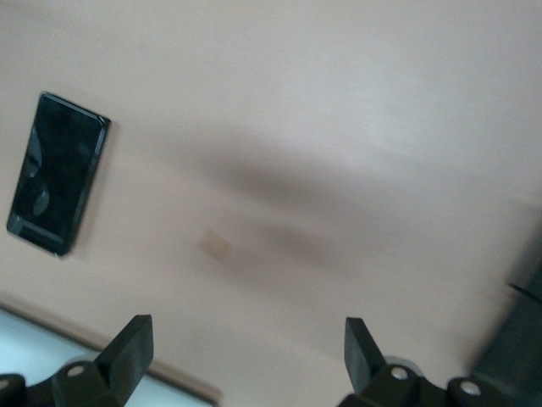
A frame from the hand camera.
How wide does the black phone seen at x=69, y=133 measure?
7.5 cm
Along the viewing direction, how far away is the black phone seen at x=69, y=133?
32.6 cm
